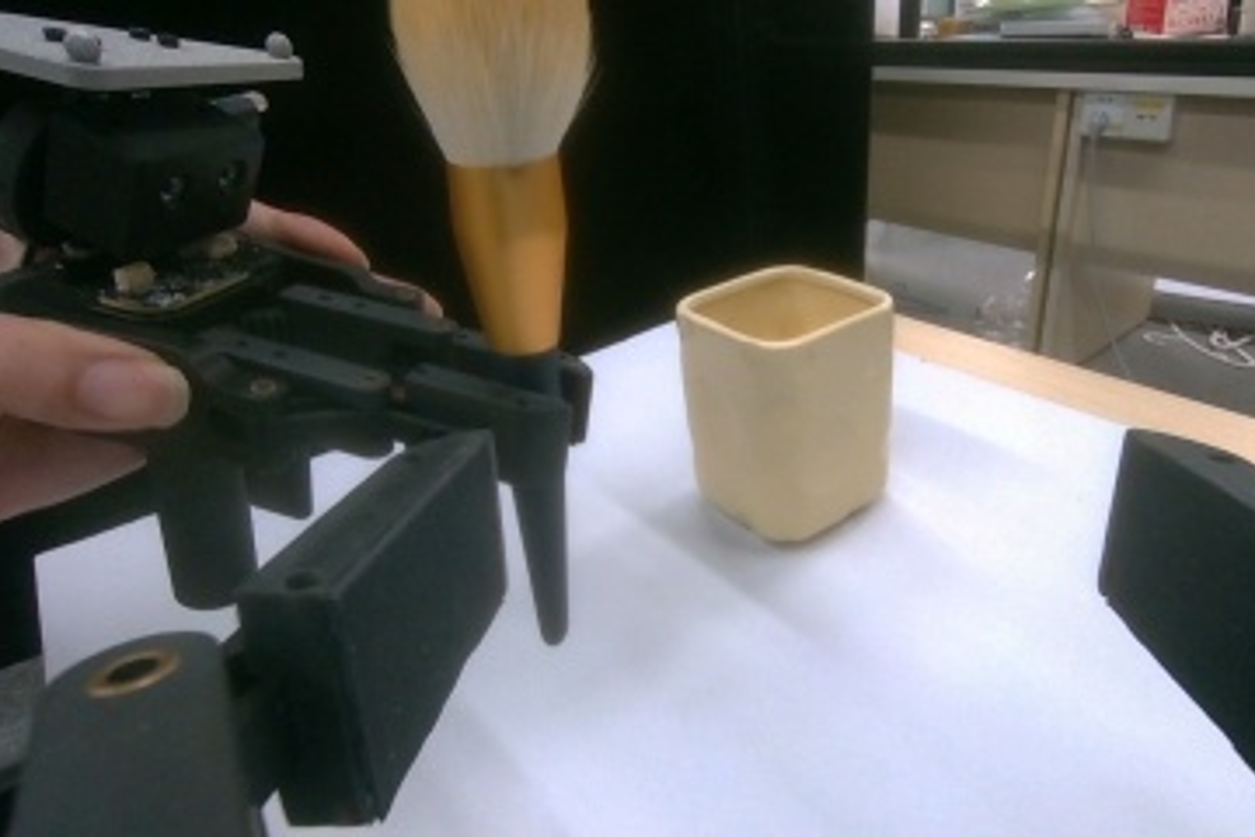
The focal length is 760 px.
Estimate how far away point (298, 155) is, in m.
0.82
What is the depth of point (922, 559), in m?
0.35
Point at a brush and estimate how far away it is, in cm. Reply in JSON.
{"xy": [507, 224], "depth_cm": 16.2}
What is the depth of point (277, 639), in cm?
6.1
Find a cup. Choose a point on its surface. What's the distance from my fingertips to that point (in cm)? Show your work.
Where the fingertips would meet: pixel (790, 462), depth ≈ 11.2 cm
Cup: pixel (786, 402), depth ≈ 32.3 cm
Ahead = object depth - fingertip depth = 32.3 - 11.2 = 21.1 cm
Right of the fingertips ≈ 1.5 cm
Down from the fingertips ≈ -1.3 cm
Distance = √(ahead² + right² + down²) = √(21.1² + 1.5² + (-1.3)²) = 21.2 cm
